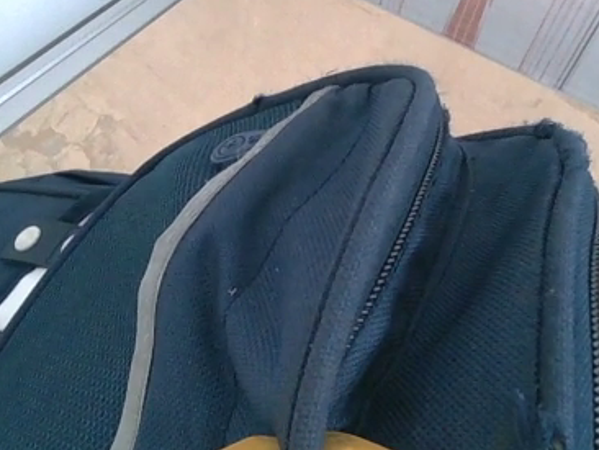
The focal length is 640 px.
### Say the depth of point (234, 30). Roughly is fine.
Its depth is about 589 millimeters.

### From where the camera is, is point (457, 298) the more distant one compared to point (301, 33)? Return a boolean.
False

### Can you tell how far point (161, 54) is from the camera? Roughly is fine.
It's 556 millimeters away.

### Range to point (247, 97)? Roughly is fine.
The camera is 541 millimeters from point (247, 97).

